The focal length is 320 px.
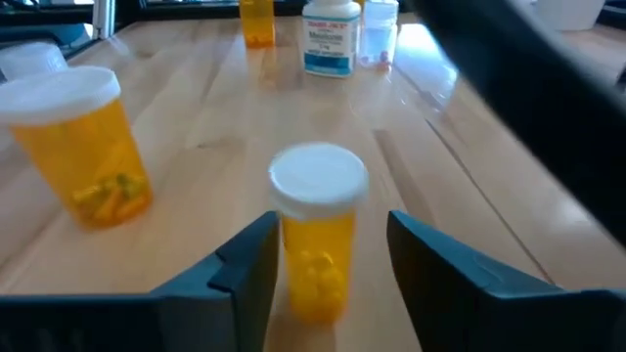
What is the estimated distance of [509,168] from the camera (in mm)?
192

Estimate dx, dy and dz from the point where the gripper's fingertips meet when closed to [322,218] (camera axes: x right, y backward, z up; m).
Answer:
(-0.009, 0.030, 0.009)

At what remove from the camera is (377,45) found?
1.045 feet

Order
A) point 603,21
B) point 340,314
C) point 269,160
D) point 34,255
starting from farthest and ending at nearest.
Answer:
1. point 603,21
2. point 269,160
3. point 34,255
4. point 340,314

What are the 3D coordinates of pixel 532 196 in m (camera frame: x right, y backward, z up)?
(0.117, -0.171, -0.010)

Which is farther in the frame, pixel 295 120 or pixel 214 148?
pixel 295 120

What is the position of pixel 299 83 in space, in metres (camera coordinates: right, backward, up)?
(-0.015, -0.315, 0.093)

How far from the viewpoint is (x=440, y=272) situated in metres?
0.075

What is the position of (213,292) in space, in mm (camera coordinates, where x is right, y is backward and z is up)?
(-18, -58, -21)

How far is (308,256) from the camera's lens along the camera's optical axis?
0.095m

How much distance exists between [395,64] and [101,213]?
31.6 centimetres

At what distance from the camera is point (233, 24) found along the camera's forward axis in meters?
0.558

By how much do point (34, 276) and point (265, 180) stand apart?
0.113 m

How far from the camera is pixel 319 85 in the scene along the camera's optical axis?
1.020 ft

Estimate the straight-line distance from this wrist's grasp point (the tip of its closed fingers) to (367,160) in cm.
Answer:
10.0

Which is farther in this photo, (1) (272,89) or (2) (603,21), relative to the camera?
(2) (603,21)

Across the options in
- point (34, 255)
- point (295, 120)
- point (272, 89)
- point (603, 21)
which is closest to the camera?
point (34, 255)

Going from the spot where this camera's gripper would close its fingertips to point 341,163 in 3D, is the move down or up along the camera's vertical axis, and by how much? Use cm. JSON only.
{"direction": "up", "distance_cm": 2.3}

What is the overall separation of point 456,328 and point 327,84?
0.891 ft

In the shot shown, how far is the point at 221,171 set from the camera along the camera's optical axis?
0.196m

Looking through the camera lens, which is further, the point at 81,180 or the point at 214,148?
the point at 214,148

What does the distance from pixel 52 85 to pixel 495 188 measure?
0.723 ft

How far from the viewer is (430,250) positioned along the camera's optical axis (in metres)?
0.079

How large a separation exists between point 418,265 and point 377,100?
8.44 inches

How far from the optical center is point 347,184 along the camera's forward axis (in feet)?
0.271

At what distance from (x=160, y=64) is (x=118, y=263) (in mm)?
316

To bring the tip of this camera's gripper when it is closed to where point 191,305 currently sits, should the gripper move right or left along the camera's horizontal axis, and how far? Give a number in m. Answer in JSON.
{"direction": "left", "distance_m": 0.026}
